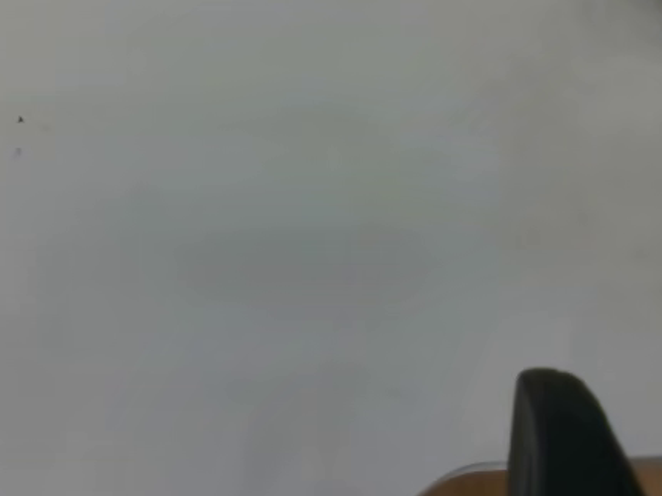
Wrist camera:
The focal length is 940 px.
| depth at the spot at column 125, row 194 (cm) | 52.6 |
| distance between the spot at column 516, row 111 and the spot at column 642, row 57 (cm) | 8.6 |
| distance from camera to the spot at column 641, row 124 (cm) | 54.8 |
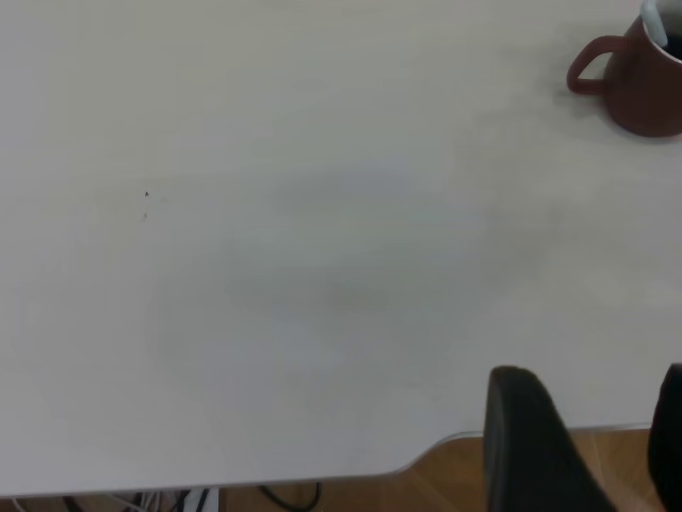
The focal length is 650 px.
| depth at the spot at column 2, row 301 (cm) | 51.0 |
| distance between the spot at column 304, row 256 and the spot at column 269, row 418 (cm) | 13.1 |
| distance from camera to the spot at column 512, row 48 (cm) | 61.7 |
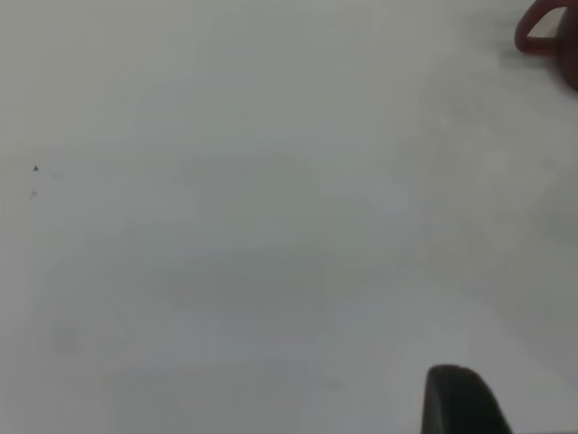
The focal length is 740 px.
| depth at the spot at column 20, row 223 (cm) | 52.6 |
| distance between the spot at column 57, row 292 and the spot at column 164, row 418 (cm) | 11.6 |
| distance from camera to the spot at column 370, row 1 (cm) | 62.8 |
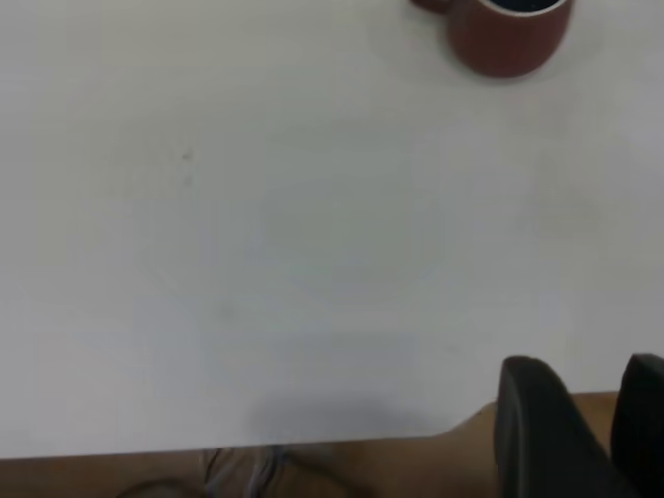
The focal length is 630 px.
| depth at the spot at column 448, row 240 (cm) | 50.0 |
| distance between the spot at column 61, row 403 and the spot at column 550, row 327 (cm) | 37.9 |
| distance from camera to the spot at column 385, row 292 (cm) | 49.5 |
